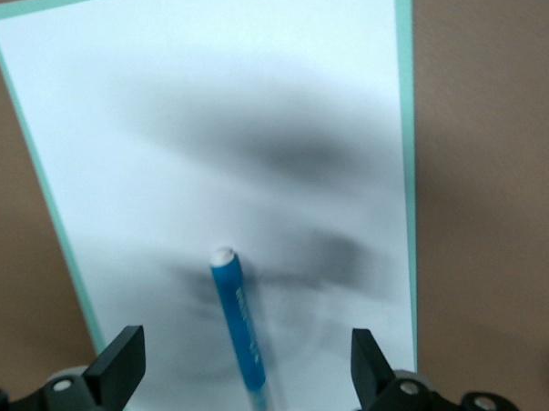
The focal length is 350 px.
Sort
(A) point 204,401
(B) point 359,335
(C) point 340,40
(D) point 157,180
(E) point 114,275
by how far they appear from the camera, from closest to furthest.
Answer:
(B) point 359,335
(C) point 340,40
(D) point 157,180
(E) point 114,275
(A) point 204,401

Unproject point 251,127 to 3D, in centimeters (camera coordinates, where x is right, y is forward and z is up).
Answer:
(-1.3, 19.5, 4.3)

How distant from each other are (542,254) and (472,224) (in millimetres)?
45

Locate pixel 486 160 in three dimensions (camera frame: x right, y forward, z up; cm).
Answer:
(11.5, 18.9, 2.4)

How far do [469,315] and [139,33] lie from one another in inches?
9.92

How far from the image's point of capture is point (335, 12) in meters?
0.175

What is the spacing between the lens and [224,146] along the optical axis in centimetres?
19.9

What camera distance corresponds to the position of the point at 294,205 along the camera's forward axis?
0.674ft

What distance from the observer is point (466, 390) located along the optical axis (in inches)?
9.17

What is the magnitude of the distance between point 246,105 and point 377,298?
14.0 cm

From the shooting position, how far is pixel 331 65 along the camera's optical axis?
18.2cm

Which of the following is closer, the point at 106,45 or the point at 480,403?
the point at 480,403

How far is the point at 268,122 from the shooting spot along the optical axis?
19.3cm

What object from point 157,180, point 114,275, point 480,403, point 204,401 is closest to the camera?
point 480,403

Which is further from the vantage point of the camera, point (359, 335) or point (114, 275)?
point (114, 275)

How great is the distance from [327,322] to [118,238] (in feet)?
0.471

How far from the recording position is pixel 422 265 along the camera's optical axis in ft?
0.689

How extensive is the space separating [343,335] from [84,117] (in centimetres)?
20.7

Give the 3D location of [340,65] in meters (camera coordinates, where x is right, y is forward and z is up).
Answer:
(0.034, 0.181, 0.072)

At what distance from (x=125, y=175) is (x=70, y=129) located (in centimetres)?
4.1

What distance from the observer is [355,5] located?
0.567 ft

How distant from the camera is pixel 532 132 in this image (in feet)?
0.599

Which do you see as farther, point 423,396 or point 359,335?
point 359,335
